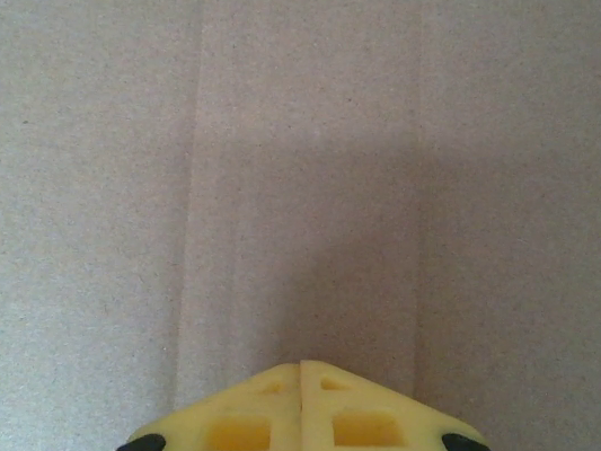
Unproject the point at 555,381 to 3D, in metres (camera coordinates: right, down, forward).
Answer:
(0.053, 0.033, 0.093)

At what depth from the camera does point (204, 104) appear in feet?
0.348

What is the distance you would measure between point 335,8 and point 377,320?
0.073m

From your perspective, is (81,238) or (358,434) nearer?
(358,434)

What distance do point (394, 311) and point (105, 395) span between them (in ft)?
0.226

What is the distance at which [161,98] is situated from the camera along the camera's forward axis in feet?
0.352

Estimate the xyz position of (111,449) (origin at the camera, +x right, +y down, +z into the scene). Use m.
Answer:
(-0.043, 0.051, 0.100)

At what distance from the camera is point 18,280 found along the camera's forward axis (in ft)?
0.349

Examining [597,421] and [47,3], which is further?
[47,3]

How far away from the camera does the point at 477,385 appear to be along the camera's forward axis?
0.095m

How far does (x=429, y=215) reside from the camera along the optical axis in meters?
0.099

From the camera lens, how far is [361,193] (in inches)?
3.97

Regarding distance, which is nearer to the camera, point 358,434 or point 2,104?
point 358,434

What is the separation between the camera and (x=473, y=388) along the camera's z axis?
9.5 centimetres

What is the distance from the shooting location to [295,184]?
10.2 cm

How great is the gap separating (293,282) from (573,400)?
6.3cm

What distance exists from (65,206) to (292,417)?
7.6 cm

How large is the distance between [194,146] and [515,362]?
8.6 cm

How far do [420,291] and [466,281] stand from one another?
10mm

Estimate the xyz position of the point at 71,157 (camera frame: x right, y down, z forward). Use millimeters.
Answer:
(-56, -17, 108)

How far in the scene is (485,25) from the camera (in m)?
0.102
